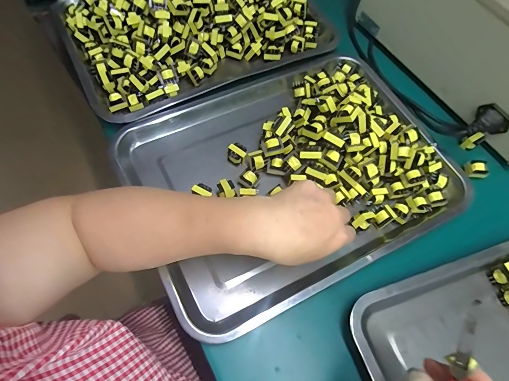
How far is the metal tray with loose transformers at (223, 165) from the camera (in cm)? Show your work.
Edge pixels: (176, 315), (461, 172)
Real span ≈ 38.8 cm
Span in the image = √((461 - 176)² + (315 - 172)²) = 319 px
Focal length ≈ 300 px
Distance from the camera = focal length × real span / span in the image = 300 × 38.8 / 319 = 36.5 cm
